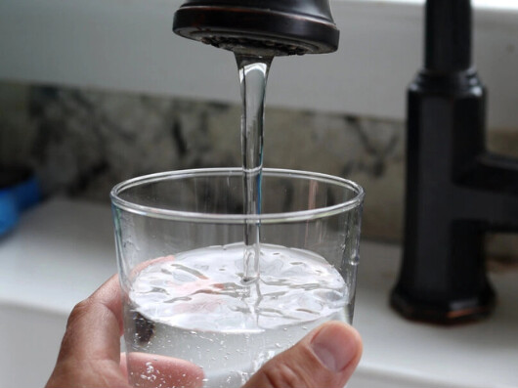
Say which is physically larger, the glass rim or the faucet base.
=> The glass rim
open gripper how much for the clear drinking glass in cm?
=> Approx. 9.2cm
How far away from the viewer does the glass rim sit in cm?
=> Approx. 40.5cm
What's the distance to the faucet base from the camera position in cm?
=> Approx. 64.1cm
